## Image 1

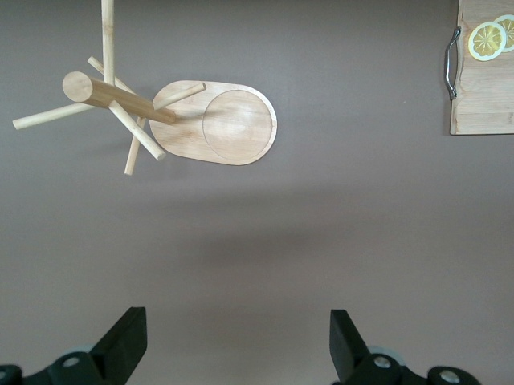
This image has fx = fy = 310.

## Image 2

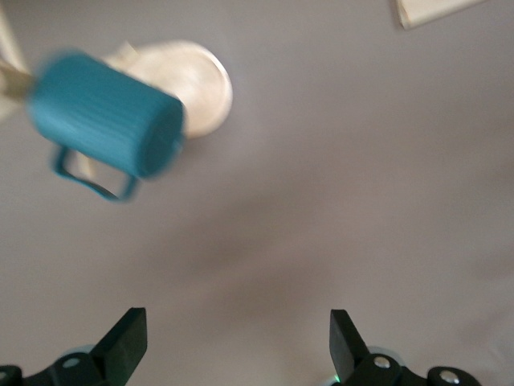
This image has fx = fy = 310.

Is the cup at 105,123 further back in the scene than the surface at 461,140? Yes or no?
no
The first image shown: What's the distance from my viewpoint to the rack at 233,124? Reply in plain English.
The rack at 233,124 lies at roughly 54 cm from the camera.
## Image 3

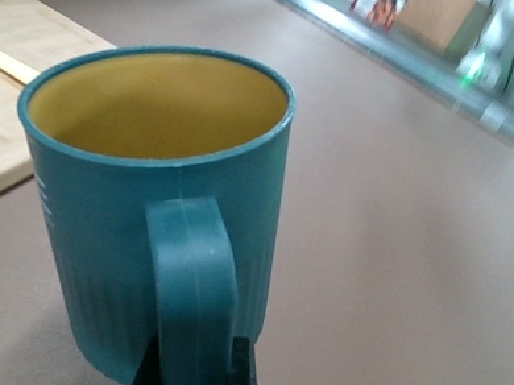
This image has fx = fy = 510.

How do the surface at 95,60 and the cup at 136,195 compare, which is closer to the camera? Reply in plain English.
Of the cup at 136,195 and the surface at 95,60, the one nearer the lens is the cup at 136,195.
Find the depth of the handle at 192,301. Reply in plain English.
The camera sees the handle at 192,301 at a depth of 11 cm.
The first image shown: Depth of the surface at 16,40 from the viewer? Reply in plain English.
The camera is separated from the surface at 16,40 by 51 cm.
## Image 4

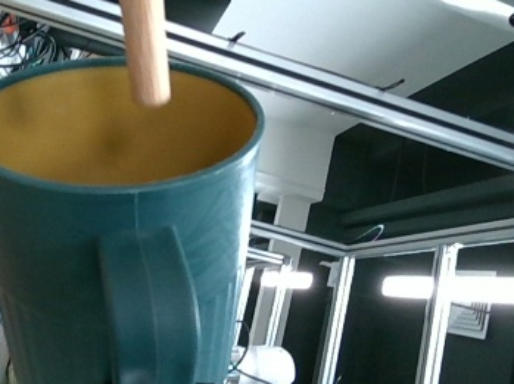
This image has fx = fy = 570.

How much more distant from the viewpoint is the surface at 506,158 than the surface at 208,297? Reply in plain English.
Measured from the camera, the surface at 506,158 sits behind the surface at 208,297 by 74 cm.
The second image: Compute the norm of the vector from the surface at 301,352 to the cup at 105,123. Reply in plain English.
The cup at 105,123 lies at a distance from the surface at 301,352 of about 58 cm.
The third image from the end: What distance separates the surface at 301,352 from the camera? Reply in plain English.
Seen from the camera, the surface at 301,352 lies at a depth of 63 cm.
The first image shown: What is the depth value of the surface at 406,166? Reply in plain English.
The surface at 406,166 lies at roughly 56 cm from the camera.
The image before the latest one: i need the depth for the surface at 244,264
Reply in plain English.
From the lens, the surface at 244,264 is about 14 cm away.
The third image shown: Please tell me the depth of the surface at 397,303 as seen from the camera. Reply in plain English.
The surface at 397,303 is at a depth of 40 cm.
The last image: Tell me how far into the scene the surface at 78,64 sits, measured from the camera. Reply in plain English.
The z-distance from the camera to the surface at 78,64 is 16 cm.
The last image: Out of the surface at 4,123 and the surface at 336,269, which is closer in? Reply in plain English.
Comparing the surface at 4,123 and the surface at 336,269, the smaller distance from the camera belongs to the surface at 4,123.
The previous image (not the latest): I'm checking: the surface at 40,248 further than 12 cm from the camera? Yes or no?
yes
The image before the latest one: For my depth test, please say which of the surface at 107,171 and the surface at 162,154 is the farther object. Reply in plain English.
Between the surface at 107,171 and the surface at 162,154, the more distant from the lens is the surface at 162,154.
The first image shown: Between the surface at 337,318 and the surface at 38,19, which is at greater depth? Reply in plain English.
Out of the surface at 337,318 and the surface at 38,19, the one further from the camera is the surface at 38,19.
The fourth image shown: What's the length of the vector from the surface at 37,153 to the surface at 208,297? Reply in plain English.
The direct distance between the surface at 37,153 and the surface at 208,297 works out to 7 cm.
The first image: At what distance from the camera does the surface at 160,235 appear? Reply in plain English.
The camera sees the surface at 160,235 at a depth of 57 cm.
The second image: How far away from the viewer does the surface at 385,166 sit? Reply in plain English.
The surface at 385,166 is at a depth of 58 cm.
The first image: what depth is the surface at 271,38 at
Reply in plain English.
Along the camera's viewing axis, the surface at 271,38 is 52 cm out.
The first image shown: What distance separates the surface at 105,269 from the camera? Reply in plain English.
Relative to the camera, the surface at 105,269 sits at a depth of 58 cm.
